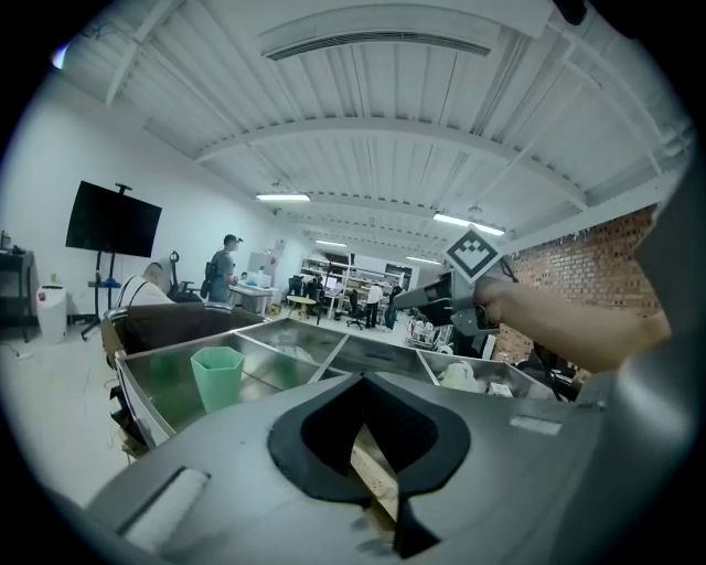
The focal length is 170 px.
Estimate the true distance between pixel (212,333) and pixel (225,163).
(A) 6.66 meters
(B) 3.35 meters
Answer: (B) 3.35 meters
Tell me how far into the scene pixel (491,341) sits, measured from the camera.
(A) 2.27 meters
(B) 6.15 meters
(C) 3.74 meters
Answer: (A) 2.27 meters
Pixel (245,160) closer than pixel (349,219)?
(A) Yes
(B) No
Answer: (A) Yes
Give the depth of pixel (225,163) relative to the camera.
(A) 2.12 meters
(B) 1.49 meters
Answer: (A) 2.12 meters
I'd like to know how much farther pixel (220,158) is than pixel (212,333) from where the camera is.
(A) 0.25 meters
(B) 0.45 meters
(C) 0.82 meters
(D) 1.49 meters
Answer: (D) 1.49 meters
